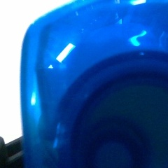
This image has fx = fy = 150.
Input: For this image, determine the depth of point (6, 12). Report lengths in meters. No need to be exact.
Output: 0.22
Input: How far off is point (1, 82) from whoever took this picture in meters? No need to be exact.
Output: 0.21
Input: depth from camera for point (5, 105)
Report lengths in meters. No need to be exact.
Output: 0.21
